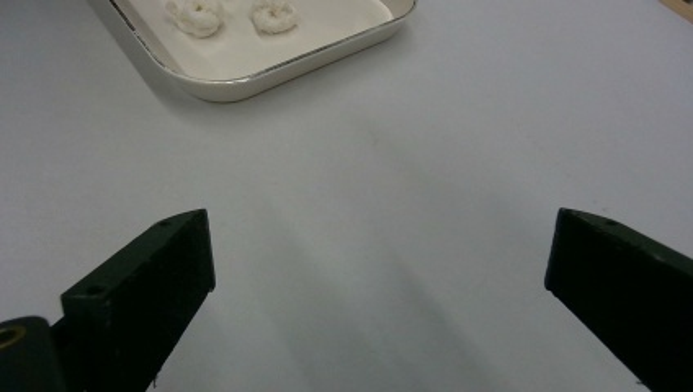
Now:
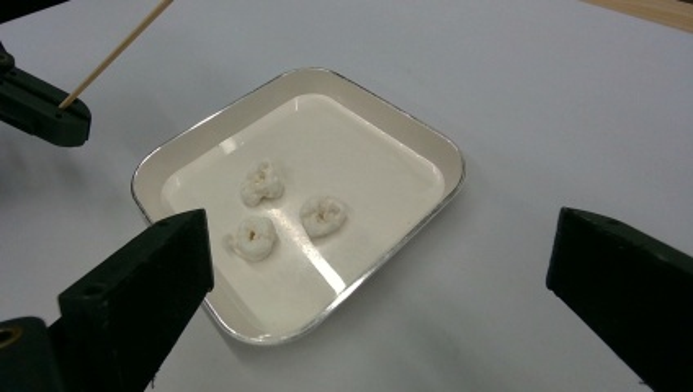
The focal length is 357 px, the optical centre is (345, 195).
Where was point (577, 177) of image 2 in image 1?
[508, 47]
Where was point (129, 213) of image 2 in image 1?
out of view
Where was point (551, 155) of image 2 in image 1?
[491, 27]
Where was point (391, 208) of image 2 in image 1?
[341, 28]
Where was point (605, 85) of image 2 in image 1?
out of view
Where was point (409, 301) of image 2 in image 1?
[343, 98]
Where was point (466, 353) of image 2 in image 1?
[385, 142]
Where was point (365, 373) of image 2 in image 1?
[291, 140]
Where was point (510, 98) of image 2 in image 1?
out of view
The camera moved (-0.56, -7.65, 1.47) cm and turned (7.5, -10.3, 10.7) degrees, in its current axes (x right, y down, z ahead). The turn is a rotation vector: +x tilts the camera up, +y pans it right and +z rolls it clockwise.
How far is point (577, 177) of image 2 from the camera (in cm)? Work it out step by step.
In image 1: (508, 47)
Lens distortion: small
Corrected for the turn = (508, 47) rotated by (-7.5, 10.3, -10.7) degrees = (553, 53)
Shift in y = 53 - 177 = -124 px
Pixels from centre = 53 - 195 = -142 px
Depth = (focal length * move down - pixels from centre * move ahead) / shift = (357 * (-7.65) - (-142) * 1.47) / (-124) = (-2731.05 - (-208.74)) / (-124) = -2522.31 / (-124) = 20.3 cm
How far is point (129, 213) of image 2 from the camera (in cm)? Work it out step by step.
In image 1: out of view, so can't triangulate
Estimated depth: about 21.2 cm
